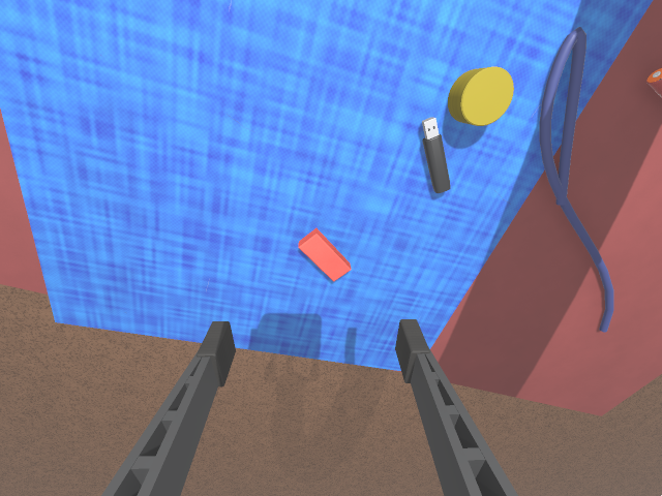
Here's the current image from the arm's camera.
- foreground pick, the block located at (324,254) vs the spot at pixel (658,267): block located at (324,254)
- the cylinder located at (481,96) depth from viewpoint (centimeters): 17
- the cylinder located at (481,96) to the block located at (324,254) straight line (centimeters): 15
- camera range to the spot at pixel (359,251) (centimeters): 24
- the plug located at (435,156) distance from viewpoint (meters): 0.20
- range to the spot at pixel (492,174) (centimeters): 22
